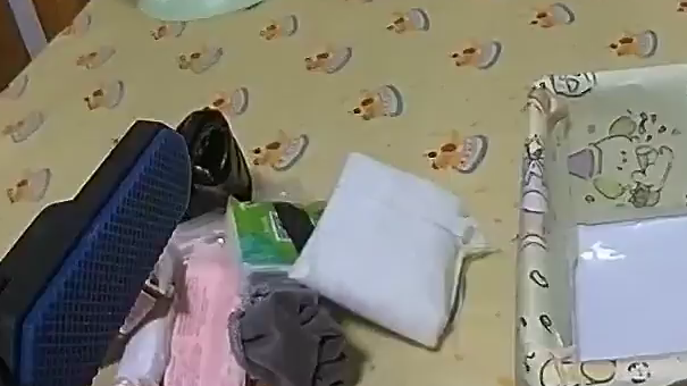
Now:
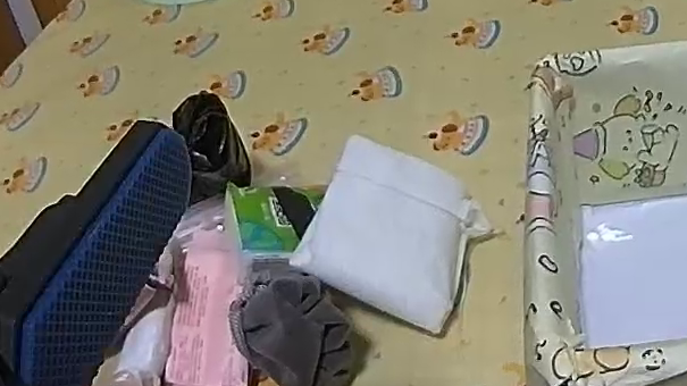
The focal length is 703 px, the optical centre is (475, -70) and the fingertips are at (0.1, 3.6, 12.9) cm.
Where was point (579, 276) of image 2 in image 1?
[573, 293]
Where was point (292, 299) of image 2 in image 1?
[290, 310]
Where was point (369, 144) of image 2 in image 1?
[369, 161]
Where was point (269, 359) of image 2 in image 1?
[267, 369]
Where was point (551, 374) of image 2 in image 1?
[539, 385]
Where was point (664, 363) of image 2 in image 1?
[649, 377]
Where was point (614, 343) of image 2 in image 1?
[601, 356]
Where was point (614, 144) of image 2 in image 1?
[609, 164]
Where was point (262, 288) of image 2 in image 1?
[261, 300]
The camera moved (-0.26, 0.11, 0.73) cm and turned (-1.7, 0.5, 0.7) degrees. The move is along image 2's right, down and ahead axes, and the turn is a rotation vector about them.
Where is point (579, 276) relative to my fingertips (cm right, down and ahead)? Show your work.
In image 1: (573, 293)
Lens distortion: too large to triangulate
Estimated depth: about 28.8 cm
Right of the camera: about 4.7 cm
Down from the camera: about 15.7 cm
Offset = (right, down, depth) - fingertips = (4.7, 15.7, 28.8) - (0.1, 3.6, 12.9) = (4.6, 12.1, 15.9) cm
Is that point where the fingertips would close? no
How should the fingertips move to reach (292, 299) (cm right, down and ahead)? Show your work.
In image 1: (290, 310)
Lens distortion: too large to triangulate
Estimated depth: about 24.5 cm
Right of the camera: about -7.3 cm
Down from the camera: about 14.7 cm
Offset = (right, down, depth) - fingertips = (-7.3, 14.7, 24.5) - (0.1, 3.6, 12.9) = (-7.4, 11.1, 11.6) cm
Is that point where the fingertips would close? no
